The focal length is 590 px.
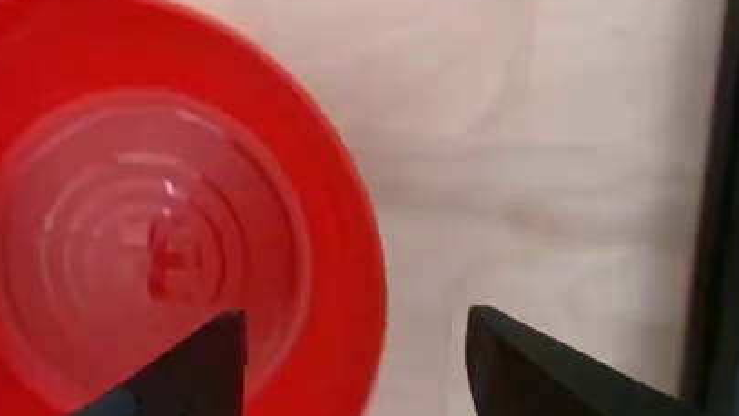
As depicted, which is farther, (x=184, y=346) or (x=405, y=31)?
(x=405, y=31)

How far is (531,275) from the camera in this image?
6.22 inches

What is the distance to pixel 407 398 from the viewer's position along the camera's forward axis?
6.27 inches

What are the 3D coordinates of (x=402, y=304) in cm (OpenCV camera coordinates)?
(0.8, 2.6, 15.7)

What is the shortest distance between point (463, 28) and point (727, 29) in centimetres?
6.2

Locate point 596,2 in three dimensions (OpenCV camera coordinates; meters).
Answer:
(0.055, -0.050, 0.153)

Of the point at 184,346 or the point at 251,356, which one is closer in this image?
the point at 184,346

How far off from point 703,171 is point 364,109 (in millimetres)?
86

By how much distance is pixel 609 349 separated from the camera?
0.161 meters

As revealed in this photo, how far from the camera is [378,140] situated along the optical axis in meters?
0.153

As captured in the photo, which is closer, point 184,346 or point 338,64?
point 184,346

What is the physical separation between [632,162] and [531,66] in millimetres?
35

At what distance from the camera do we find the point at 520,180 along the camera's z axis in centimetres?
15.6

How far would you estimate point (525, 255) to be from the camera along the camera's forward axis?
0.158 meters

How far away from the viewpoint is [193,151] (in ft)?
0.478

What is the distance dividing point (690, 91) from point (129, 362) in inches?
6.28

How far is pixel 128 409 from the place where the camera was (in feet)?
0.206

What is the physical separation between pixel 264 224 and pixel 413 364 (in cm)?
5.5

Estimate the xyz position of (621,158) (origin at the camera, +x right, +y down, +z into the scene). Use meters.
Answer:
(0.063, -0.012, 0.157)

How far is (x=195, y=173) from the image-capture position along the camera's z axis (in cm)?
14.7

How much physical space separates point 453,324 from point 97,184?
0.328 ft
